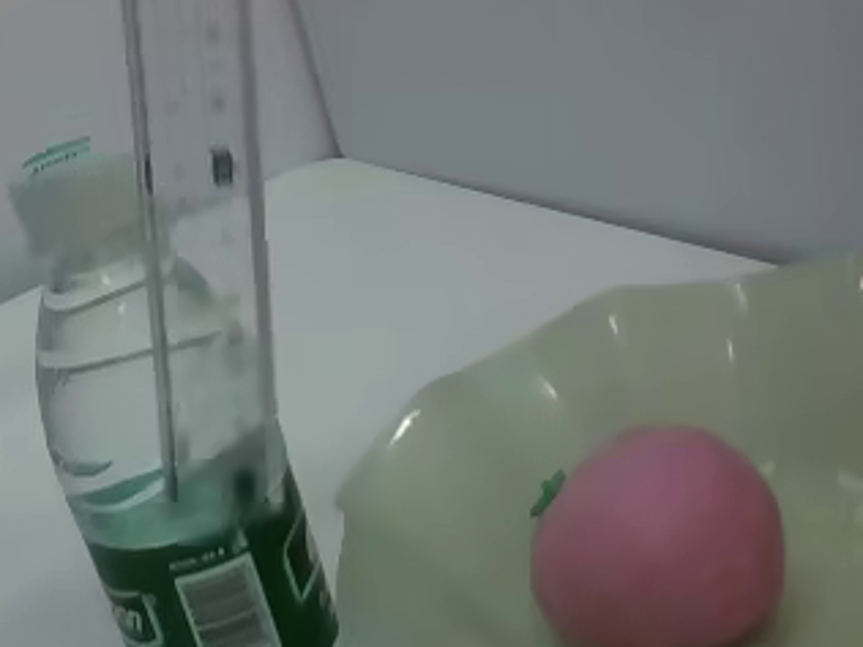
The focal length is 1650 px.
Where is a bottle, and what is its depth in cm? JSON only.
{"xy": [217, 588], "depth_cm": 42.7}
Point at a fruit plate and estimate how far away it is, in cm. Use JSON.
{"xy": [861, 375], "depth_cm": 49.4}
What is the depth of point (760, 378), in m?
0.507
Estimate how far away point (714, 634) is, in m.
0.427
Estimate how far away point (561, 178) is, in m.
0.748
